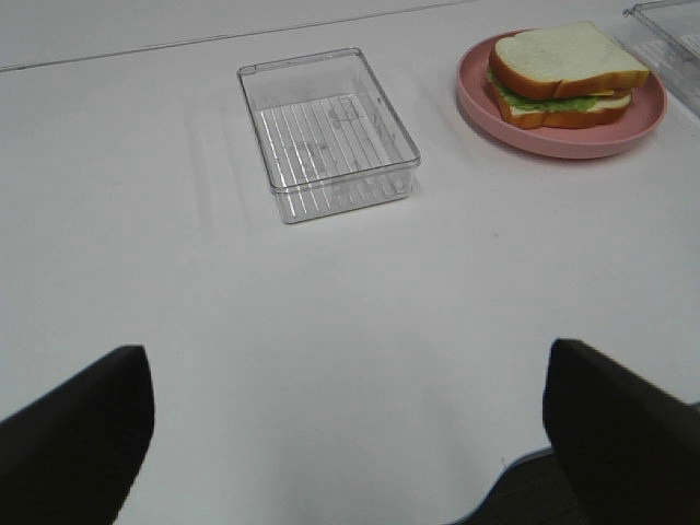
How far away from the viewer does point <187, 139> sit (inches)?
That's 22.1 inches.
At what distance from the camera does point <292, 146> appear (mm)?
I'd estimate 552 millimetres.
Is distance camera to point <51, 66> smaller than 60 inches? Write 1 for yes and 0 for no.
1
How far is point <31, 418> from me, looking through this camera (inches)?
Its depth is about 3.4 inches.
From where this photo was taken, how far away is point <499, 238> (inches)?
Somewhere near 18.3 inches.
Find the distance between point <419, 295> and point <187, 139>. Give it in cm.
Estimated: 29.8 centimetres.
